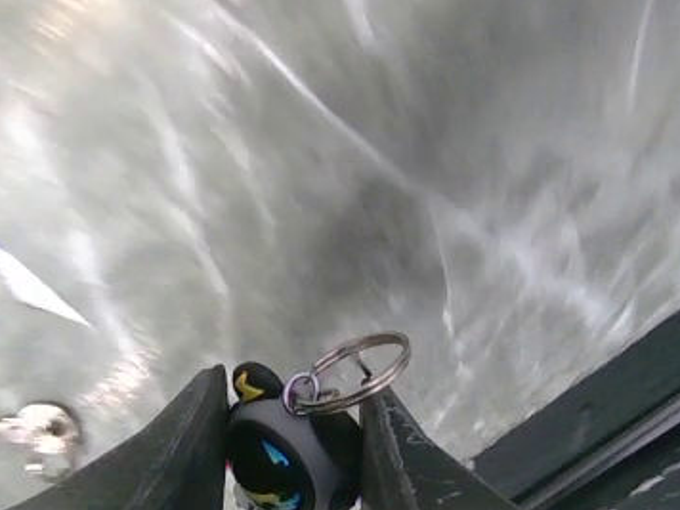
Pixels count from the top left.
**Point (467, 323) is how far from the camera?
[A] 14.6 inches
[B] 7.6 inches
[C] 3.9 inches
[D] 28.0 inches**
[B]

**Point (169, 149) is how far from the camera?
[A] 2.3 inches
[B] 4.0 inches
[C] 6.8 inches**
[C]

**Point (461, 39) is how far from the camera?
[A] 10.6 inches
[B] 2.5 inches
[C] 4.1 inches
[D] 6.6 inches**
[D]

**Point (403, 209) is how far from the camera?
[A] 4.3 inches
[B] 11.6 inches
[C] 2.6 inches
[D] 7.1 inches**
[D]

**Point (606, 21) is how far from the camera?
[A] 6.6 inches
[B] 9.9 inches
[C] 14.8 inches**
[A]

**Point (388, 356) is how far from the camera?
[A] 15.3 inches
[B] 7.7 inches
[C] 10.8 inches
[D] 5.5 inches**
[B]

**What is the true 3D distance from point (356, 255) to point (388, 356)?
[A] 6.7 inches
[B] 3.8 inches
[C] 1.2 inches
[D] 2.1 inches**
[C]

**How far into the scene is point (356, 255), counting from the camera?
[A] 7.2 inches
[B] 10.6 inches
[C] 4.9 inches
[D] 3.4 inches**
[A]

